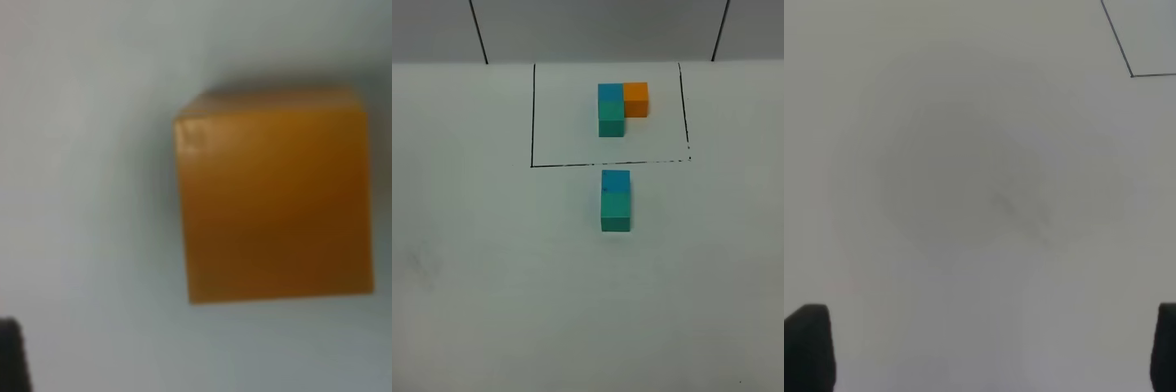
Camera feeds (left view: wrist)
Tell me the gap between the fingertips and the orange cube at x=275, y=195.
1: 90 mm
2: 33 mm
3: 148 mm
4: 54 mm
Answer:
2: 33 mm
